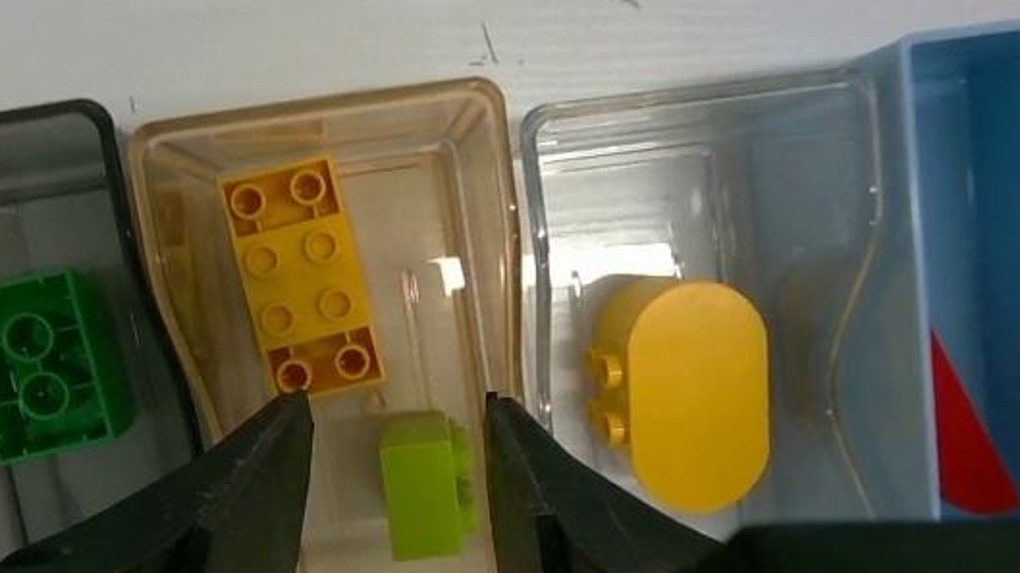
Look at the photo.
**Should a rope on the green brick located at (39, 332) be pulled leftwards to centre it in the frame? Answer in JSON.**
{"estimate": "no"}

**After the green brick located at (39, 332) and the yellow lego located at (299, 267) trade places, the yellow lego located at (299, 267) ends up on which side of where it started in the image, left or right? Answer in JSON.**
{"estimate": "left"}

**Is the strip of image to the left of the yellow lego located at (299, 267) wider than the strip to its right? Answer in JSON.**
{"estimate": "no"}

